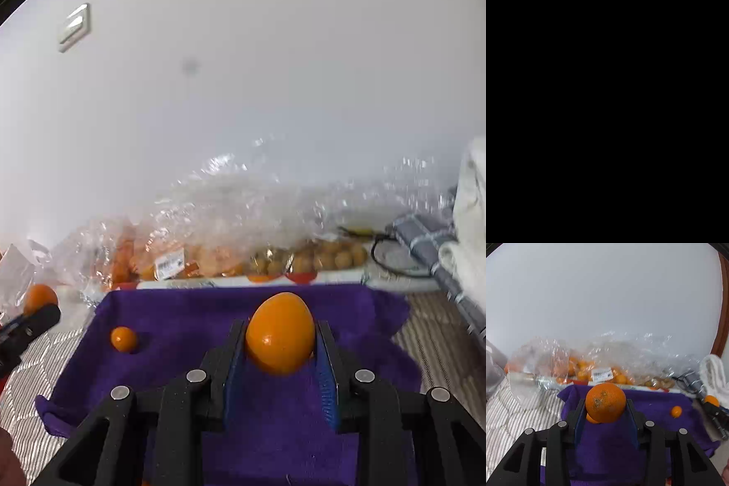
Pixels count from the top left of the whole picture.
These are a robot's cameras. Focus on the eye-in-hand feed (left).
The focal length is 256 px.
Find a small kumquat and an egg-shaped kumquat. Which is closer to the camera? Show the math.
Small kumquat: at (123, 339), depth ≈ 24.5 cm
Egg-shaped kumquat: at (279, 333), depth ≈ 10.0 cm
Compare the depths: 10.0 < 24.5
Answer: egg-shaped kumquat
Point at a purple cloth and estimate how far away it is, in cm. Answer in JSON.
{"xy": [201, 312], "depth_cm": 28.7}
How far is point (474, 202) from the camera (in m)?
0.248
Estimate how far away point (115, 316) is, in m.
0.285
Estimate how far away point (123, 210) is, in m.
0.410
